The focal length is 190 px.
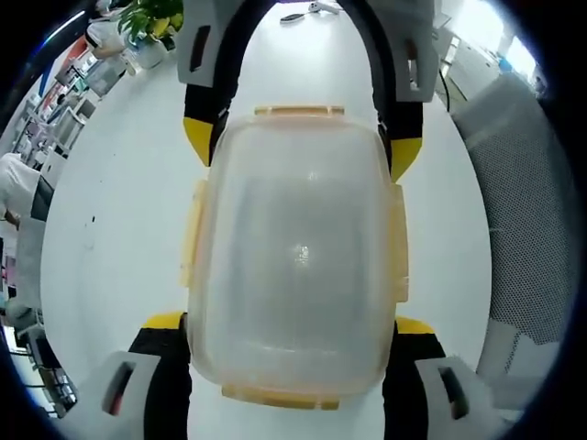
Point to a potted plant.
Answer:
(151, 14)

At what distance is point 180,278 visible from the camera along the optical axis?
167 millimetres

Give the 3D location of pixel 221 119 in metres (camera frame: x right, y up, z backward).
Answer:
(-0.041, 0.063, -0.097)

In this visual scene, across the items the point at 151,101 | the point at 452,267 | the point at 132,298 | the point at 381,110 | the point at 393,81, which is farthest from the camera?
the point at 151,101

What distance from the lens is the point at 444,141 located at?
0.18 meters

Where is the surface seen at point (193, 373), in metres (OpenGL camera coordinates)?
(-0.100, -0.151, -0.139)

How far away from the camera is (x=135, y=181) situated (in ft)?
0.69

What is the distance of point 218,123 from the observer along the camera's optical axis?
9.7 cm

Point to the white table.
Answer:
(119,202)

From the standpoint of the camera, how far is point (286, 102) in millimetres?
214

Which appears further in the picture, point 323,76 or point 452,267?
point 323,76

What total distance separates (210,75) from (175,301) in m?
0.19

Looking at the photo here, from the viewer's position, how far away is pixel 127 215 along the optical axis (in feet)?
0.64

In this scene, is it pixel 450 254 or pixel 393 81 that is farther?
pixel 450 254

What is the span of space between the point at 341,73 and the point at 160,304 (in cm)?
39.8

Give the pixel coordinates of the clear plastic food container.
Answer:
(295, 257)

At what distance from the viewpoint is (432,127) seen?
0.620 feet

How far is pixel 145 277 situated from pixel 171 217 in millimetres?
78

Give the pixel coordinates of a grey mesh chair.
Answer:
[541, 202]

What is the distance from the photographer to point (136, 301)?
16.4 centimetres

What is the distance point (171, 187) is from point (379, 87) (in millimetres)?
226
